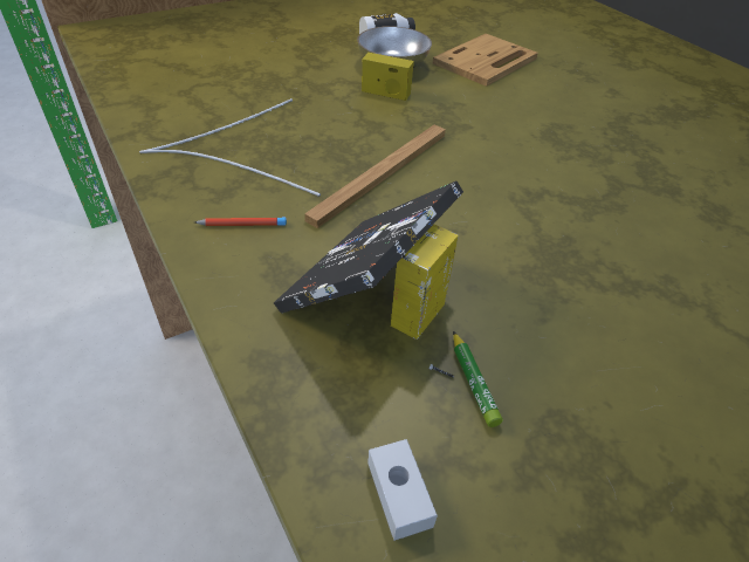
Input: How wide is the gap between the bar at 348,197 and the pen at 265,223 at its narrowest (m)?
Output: about 0.022 metres
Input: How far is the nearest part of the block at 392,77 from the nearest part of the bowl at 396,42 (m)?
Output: about 0.024 metres
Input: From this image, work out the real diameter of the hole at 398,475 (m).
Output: about 0.016 metres
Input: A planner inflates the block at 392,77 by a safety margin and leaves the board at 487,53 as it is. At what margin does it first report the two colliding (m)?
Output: about 0.118 metres
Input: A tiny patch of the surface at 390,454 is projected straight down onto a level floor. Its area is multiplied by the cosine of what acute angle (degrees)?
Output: about 0°
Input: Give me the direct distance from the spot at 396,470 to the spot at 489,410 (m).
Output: about 0.102 metres
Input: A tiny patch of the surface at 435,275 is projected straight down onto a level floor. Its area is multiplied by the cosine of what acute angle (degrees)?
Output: about 90°
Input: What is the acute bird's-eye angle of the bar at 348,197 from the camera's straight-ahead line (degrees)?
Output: about 35°
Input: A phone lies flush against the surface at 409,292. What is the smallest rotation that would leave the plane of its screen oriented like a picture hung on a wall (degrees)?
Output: about 0°
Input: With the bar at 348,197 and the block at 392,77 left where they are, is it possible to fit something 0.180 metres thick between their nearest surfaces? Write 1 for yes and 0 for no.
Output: 0
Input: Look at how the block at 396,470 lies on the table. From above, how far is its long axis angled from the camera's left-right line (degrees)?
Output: about 72°
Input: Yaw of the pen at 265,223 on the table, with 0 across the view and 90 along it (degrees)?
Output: about 4°
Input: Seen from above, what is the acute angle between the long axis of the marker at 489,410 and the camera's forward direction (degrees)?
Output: about 17°
